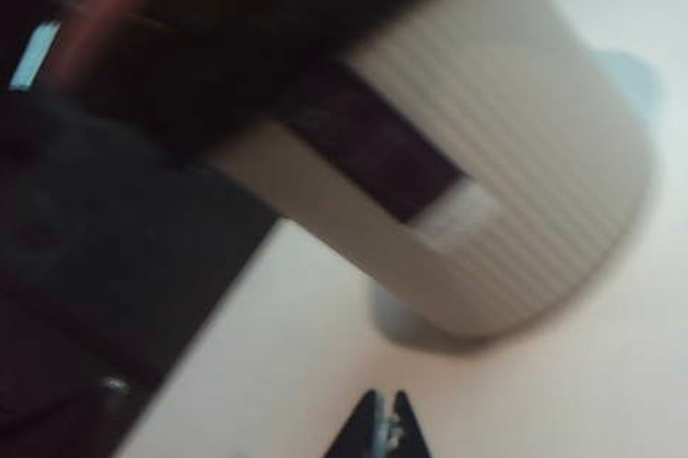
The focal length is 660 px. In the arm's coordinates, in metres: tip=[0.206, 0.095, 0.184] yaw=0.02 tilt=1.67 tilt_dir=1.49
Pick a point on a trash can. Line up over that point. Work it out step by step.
Trash can: pixel (521, 137)
Where the gripper would land: below the image
Error right in the image ≈ -0.003 m
Error up in the image ≈ 0.230 m
Image right, in the arm's axes = (cos(yaw), sin(yaw)) = (cos(0.02), sin(0.02)) = (1.000, 0.020)
Image up, in the arm's axes = (-sin(yaw), cos(yaw)) = (-0.020, 1.000)
Move = error right × image right + error up × image up = -0.003 × (1.000, 0.020) + 0.230 × (-0.020, 1.000) = (-0.008, 0.230) m
New position = tip + move = (0.206, 0.095) + (-0.008, 0.230) = (0.198, 0.325) m
Length of the move = √((-0.008)² + 0.230²) = 0.230 m
Already lined up (within 0.02 m)? 0.230 ≥ 0.02, so no
